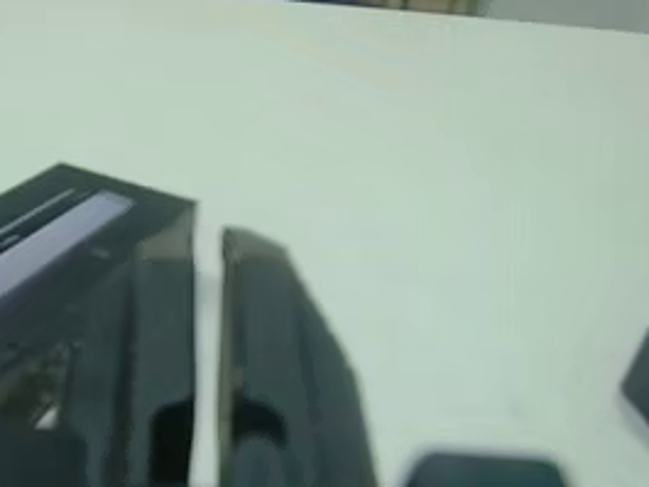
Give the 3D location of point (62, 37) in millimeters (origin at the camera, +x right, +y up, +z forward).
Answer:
(-176, 139, 478)

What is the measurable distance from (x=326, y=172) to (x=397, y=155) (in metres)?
0.051

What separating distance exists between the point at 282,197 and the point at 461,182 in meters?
0.093

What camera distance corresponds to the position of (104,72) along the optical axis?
426 millimetres

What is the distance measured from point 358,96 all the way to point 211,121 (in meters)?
0.111

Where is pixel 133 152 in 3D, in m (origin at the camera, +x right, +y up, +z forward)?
(-0.088, 0.042, 0.328)

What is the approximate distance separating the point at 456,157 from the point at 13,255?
0.251 metres

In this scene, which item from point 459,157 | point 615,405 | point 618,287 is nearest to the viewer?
point 615,405

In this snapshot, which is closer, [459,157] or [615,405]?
[615,405]

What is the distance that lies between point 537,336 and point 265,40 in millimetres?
365

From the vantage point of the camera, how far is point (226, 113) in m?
0.391

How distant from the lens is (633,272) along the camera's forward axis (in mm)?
299

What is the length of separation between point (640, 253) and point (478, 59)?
29.7 cm

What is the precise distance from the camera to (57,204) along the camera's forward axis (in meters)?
0.219

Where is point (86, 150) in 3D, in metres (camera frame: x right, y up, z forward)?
(-0.107, 0.043, 0.320)

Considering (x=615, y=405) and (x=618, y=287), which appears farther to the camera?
(x=618, y=287)

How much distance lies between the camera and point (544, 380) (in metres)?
0.225

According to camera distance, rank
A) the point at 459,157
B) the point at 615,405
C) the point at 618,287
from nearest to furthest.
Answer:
the point at 615,405 → the point at 618,287 → the point at 459,157

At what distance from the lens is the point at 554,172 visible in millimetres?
386

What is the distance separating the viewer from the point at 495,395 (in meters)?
0.215

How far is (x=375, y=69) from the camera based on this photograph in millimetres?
517

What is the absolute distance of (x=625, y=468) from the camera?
0.197 m
